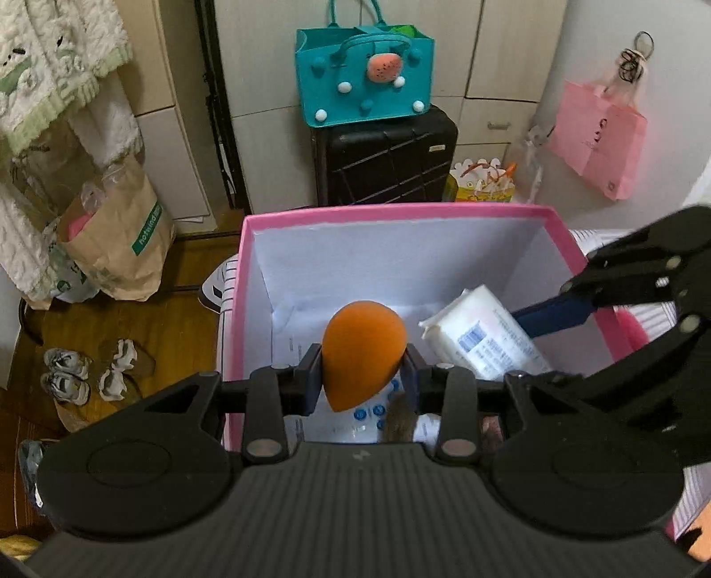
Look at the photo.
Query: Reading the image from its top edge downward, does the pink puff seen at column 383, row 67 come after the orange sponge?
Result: no
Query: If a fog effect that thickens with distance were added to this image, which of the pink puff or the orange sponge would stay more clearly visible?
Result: the orange sponge
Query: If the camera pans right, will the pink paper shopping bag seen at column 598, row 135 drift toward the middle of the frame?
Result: yes
